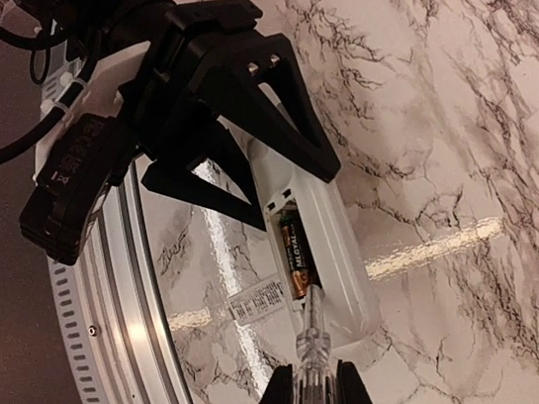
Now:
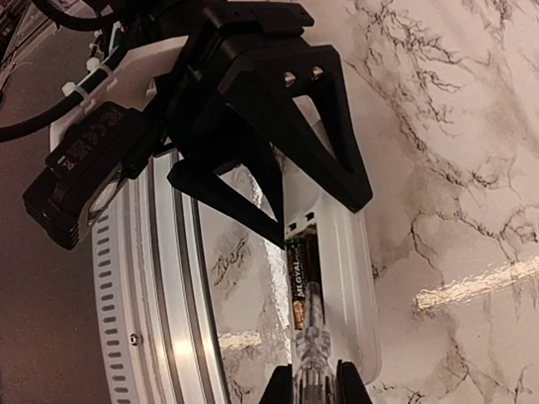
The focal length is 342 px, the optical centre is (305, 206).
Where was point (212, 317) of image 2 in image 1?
[161, 304]
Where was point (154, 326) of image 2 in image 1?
[110, 316]
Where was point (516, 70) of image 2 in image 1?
[437, 67]
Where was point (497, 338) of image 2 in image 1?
[416, 312]
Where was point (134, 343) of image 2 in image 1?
[93, 334]
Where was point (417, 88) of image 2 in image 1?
[341, 86]
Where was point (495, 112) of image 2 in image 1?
[414, 107]
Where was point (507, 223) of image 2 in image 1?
[423, 210]
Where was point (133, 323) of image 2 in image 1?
[90, 315]
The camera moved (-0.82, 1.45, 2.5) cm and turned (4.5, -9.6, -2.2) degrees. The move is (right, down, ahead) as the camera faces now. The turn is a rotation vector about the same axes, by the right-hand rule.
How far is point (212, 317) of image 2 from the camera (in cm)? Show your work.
Same point in image 1: (161, 304)
Lens distortion: too large to triangulate
Estimated depth ≈ 23.7 cm
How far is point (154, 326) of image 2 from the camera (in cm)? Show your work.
Same point in image 1: (110, 316)
Lens distortion: too large to triangulate
Estimated depth ≈ 24.8 cm
